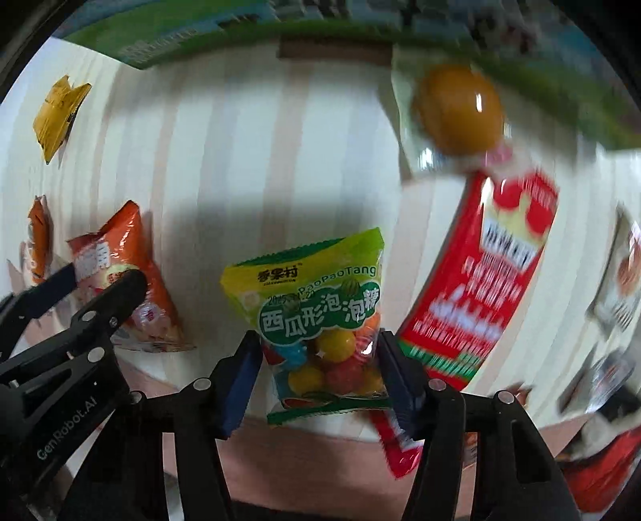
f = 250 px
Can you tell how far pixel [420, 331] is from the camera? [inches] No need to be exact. 5 inches or so.
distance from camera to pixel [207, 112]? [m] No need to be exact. About 0.12 meters from the camera.
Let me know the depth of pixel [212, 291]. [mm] The camera is 152 millimeters from pixel [212, 291].
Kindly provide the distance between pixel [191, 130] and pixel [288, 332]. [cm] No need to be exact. Just about 14 centimeters.
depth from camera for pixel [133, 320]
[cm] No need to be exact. The depth is 12 centimeters.
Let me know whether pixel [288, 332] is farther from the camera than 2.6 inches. yes
